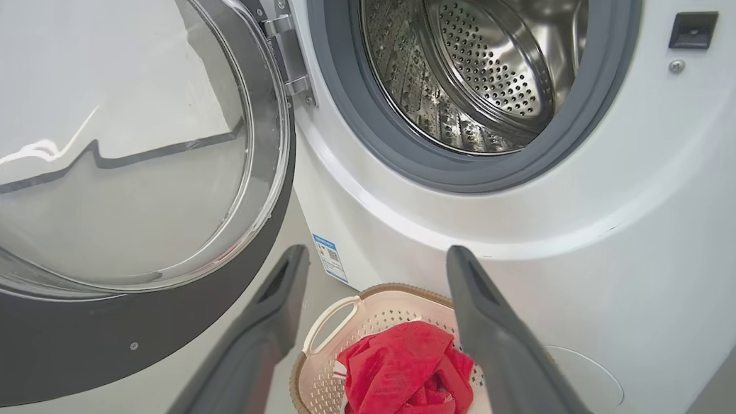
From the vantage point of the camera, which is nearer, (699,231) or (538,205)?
(699,231)

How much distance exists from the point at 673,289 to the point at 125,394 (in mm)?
854

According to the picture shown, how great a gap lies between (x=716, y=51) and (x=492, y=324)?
0.875 ft

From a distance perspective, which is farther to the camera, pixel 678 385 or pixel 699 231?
pixel 678 385

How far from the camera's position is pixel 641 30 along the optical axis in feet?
0.776

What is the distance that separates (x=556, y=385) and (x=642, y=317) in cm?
34.9

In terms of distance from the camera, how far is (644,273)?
0.296m

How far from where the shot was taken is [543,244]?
36.2cm

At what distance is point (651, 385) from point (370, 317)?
0.357 m

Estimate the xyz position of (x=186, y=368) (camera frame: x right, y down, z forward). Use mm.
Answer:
(-355, 314, 651)

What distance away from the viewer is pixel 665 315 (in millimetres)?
302

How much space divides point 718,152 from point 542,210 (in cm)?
14.6

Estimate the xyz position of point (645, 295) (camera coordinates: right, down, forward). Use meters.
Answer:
(0.251, 0.080, 0.305)

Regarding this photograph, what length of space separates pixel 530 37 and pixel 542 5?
0.051m

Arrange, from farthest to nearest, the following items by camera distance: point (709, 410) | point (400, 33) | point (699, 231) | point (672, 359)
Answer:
point (400, 33) → point (709, 410) → point (672, 359) → point (699, 231)

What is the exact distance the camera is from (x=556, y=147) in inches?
12.20

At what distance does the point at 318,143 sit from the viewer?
0.534 m

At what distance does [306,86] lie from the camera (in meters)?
0.490

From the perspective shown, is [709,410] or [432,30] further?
[432,30]

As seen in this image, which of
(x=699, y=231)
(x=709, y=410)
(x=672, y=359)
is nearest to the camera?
(x=699, y=231)

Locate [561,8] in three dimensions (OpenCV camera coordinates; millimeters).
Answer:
(313, -320, 570)

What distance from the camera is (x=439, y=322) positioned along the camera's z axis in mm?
507

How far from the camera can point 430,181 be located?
1.426 ft
